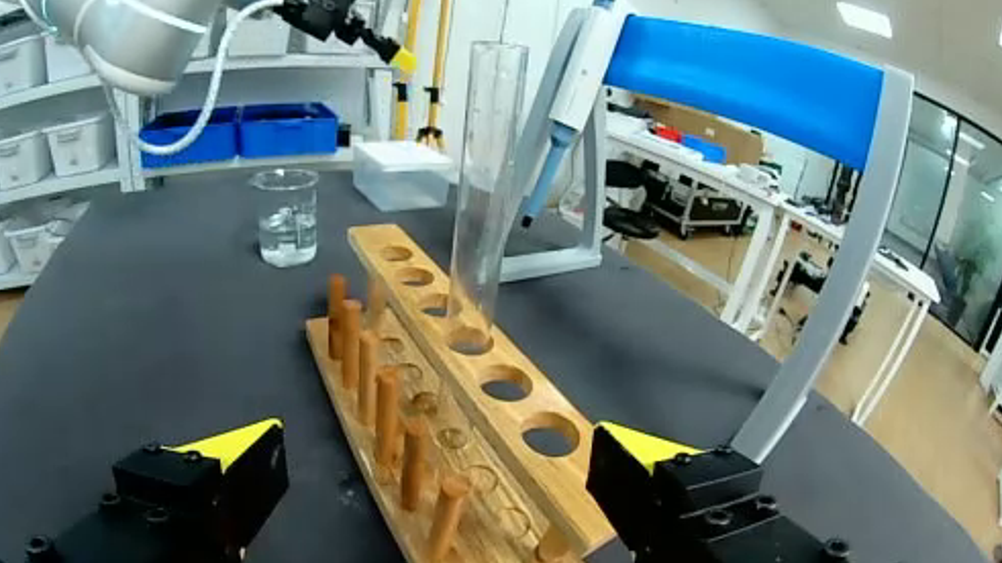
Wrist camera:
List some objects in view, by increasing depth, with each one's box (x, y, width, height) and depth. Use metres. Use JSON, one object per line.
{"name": "glass beaker", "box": [251, 169, 67, 98], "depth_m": 0.371}
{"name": "white storage bin", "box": [353, 141, 100, 71], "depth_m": 0.538}
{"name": "blue plastic bin", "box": [141, 108, 98, 59], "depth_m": 1.486}
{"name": "blue plastic bin", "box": [237, 102, 102, 55], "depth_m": 1.534}
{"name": "white table", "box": [606, 112, 178, 218], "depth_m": 1.923}
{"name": "black office chair", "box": [602, 159, 57, 84], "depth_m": 1.947}

